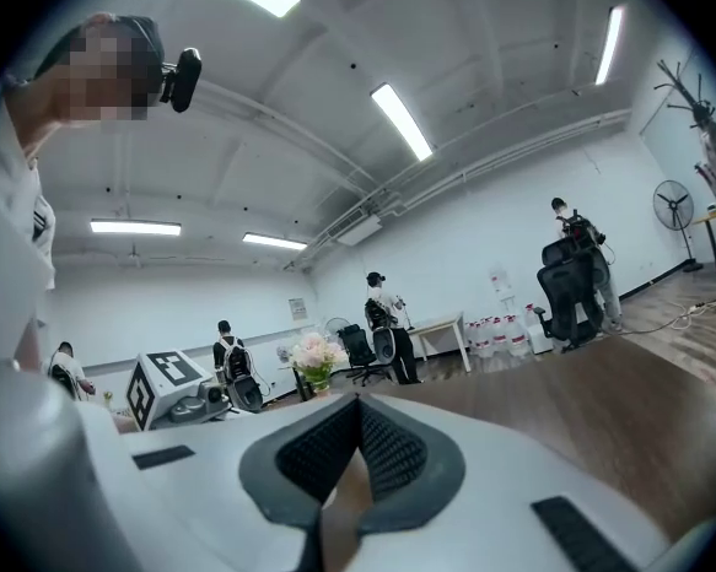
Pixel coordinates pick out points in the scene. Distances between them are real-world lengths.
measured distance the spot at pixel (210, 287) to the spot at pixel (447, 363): 4.4 metres
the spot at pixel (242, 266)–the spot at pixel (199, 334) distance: 1.6 metres
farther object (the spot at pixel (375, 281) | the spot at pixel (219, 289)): the spot at pixel (219, 289)
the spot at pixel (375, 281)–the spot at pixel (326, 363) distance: 1.7 metres
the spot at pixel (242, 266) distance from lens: 3.6 metres
